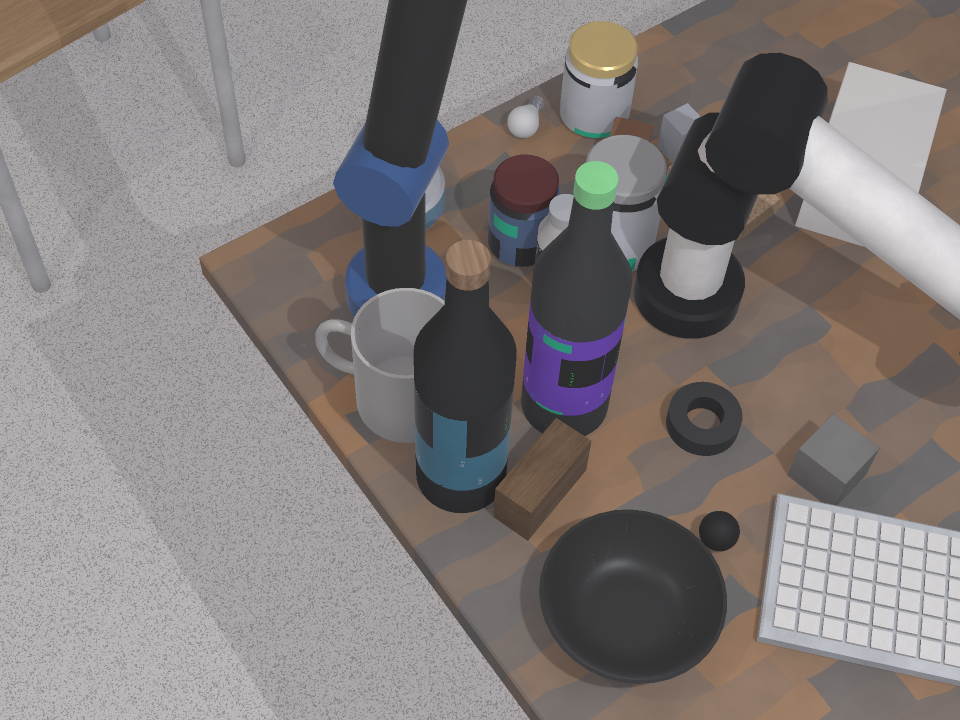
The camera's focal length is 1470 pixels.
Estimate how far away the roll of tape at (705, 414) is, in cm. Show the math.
True size ≈ 6.6 cm
Endpoints: (695, 454), (713, 383)
Size in pixels = √((713 − 695)² + (454 − 383)²) = 73 px
Depth = focal length × true size / size in pixels = 1470 × 6.6 / 73 = 132.9 cm
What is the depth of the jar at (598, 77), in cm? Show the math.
True size ≈ 11.1 cm
Endpoints: (591, 137), (606, 21)
Size in pixels = √((606 − 591)² + (137 − 21)²) = 117 px
Depth = focal length × true size / size in pixels = 1470 × 11.1 / 117 = 139.5 cm
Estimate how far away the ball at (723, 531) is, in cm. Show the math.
True size ≈ 3.2 cm
Endpoints: (699, 531), (739, 531)
Size in pixels = 739 − 699 = 40 px
Depth = focal length × true size / size in pixels = 1470 × 3.2 / 40 = 117.6 cm
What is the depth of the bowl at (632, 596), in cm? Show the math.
True size ≈ 14.5 cm
Endpoints: (540, 596), (726, 596)
Size in pixels = 726 − 540 = 186 px
Depth = focal length × true size / size in pixels = 1470 × 14.5 / 186 = 114.6 cm
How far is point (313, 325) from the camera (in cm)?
131.5
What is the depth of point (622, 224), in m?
1.286
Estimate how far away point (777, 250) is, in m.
1.375
